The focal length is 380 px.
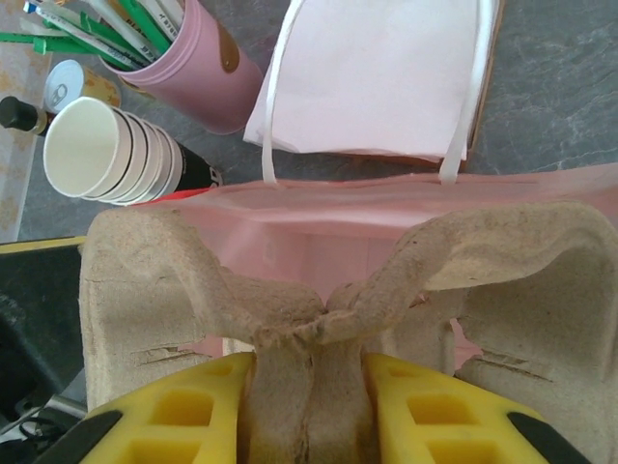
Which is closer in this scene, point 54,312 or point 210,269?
point 210,269

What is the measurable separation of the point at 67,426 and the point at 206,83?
40.0 centimetres

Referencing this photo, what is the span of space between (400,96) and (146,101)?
1.209ft

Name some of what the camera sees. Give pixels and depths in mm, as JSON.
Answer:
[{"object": "pulp cup carrier", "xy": [135, 280], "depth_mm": 109}]

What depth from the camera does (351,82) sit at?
0.395 m

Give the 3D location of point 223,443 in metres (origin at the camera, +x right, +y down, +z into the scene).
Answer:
(-0.013, 0.032, 0.056)

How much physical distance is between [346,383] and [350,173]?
1.197 ft

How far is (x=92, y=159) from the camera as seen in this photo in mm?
357

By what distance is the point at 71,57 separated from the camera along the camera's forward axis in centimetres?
60.9

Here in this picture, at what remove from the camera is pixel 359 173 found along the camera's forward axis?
0.421 metres

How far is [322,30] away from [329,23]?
0.012 metres

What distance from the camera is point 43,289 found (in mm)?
141

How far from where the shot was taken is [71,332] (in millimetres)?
149

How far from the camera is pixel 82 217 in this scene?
1.823ft

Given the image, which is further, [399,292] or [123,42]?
[123,42]

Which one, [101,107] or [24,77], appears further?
[24,77]

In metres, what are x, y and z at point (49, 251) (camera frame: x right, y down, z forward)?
(-0.101, 0.009, 0.143)

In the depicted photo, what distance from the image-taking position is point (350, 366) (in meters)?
0.075
